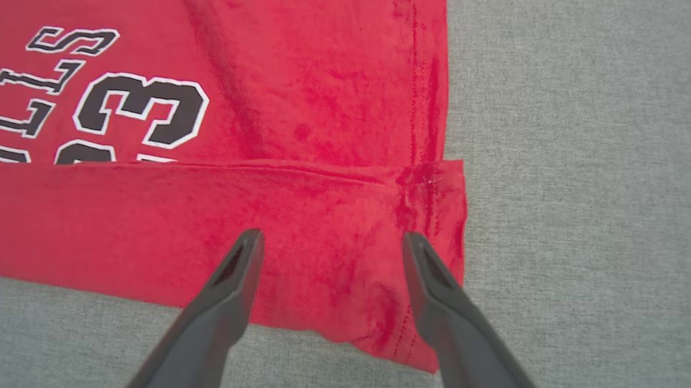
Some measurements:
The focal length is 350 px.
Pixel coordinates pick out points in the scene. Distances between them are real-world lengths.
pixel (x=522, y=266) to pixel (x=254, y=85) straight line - 161 mm
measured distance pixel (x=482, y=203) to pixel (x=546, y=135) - 50 mm
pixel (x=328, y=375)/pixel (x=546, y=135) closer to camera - pixel (x=328, y=375)
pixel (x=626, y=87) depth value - 191 mm
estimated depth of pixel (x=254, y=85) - 188 mm
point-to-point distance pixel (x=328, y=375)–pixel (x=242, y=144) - 121 mm
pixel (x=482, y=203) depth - 169 mm
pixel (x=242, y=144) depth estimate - 181 mm
